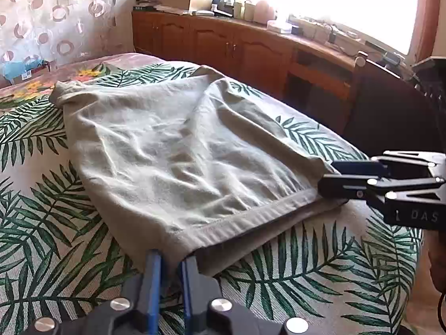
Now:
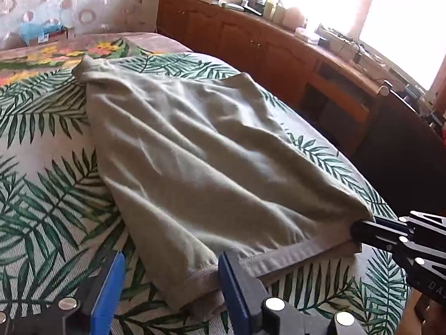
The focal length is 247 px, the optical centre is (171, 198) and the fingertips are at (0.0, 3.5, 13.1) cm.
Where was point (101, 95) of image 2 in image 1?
[76, 112]
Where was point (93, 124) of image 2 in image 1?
[70, 138]
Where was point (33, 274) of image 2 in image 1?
[32, 274]
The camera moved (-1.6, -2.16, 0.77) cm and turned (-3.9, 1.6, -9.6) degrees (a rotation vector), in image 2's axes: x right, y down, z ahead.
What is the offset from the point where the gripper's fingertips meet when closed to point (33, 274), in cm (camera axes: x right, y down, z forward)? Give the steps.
In image 1: (32, 274)
Lens distortion: significant, but it mostly cancels in the depth
Corrected for the turn = (32, 274) rotated by (3.9, -1.6, 9.6) degrees = (16, 232)
Parallax in y = 232 - 274 = -42 px
Pixels from centre = 232 - 198 = 34 px
Depth = (focal length * move down - pixels from centre * move ahead) / parallax = (247 * (-2.16) - 34 * 0.77) / (-42) = (-533.52 - 26.18) / (-42) = -559.7 / (-42) = 13.3 cm
Right of the camera: about -8.8 cm
Down from the camera: about 4.8 cm
Offset = (right, down, depth) - fingertips = (-8.8, 4.8, 13.3) - (0.0, 3.5, 13.1) = (-8.8, 1.3, 0.2) cm
Between the fingers? no
